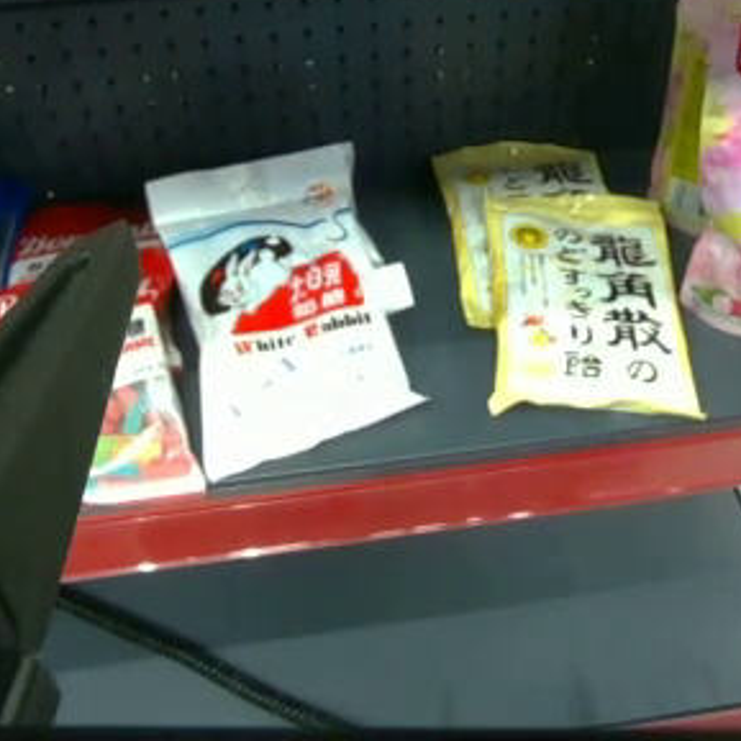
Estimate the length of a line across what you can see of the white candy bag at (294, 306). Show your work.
Physical size ≈ 12.5 cm
Edges: (195, 328), (388, 286)
Size in the image = √((388 - 195)² + (328 - 286)²) = 198 px
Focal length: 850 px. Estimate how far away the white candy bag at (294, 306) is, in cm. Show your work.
Distance from the camera = focal length · physical size / size in the image = 850 · 12.5 / 198 = 53.7 cm
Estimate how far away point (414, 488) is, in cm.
50.1
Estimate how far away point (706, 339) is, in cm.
56.6
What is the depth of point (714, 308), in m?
0.567
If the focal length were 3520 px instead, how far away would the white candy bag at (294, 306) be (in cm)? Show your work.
Distance from the camera = focal length · physical size / size in the image = 3520 · 12.5 / 198 = 222.2 cm
